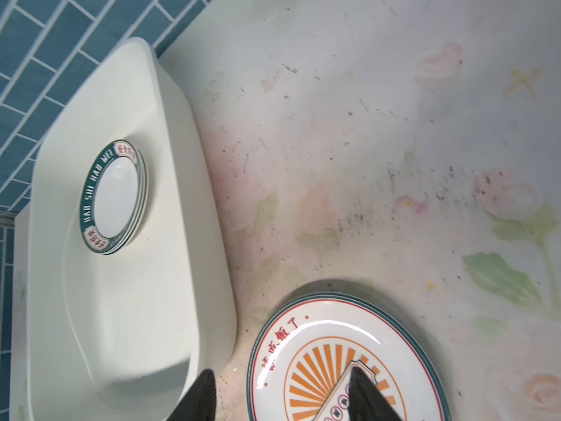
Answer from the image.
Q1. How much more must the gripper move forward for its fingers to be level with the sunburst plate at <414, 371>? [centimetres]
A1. 7.2 cm.

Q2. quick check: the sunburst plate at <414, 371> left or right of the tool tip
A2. Right.

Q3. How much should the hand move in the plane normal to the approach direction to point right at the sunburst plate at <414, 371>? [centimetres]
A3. Right by 11.2 cm and down by 9.4 cm.

